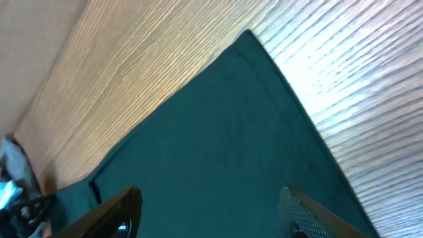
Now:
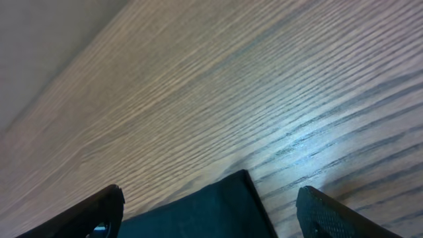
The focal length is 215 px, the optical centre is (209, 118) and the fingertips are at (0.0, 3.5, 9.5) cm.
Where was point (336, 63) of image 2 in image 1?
out of view
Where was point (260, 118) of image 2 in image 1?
out of view
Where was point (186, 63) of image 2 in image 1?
out of view
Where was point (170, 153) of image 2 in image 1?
[193, 41]
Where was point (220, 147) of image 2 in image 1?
[229, 22]
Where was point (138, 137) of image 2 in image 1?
[165, 39]
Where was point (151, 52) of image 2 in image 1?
out of view
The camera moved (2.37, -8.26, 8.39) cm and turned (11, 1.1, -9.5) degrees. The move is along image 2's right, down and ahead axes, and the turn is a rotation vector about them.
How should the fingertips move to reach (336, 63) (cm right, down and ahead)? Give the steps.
In image 1: out of view, so can't triangulate
Depth by eye ~ 15.1 cm
Right of the camera = (x - centre x) * depth / focal length = (336 - 209) * 15.1 / 215 = 8.9 cm
Down from the camera = (y - centre y) * depth / focal length = (63 - 118) * 15.1 / 215 = -3.9 cm
Offset = (right, down, depth) - fingertips = (8.9, -3.9, 15.1) - (0.0, 3.5, 9.5) = (8.9, -7.4, 5.6) cm
Between the fingers? no
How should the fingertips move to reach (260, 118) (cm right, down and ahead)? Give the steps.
In image 1: out of view, so can't triangulate
Depth by eye ~ 17.2 cm
Right of the camera = (x - centre x) * depth / focal length = (260 - 209) * 17.2 / 215 = 4.1 cm
Down from the camera = (y - centre y) * depth / focal length = (118 - 118) * 17.2 / 215 = 0.0 cm
Offset = (right, down, depth) - fingertips = (4.1, 0.0, 17.2) - (0.0, 3.5, 9.5) = (4.1, -3.5, 7.7) cm
Between the fingers? no
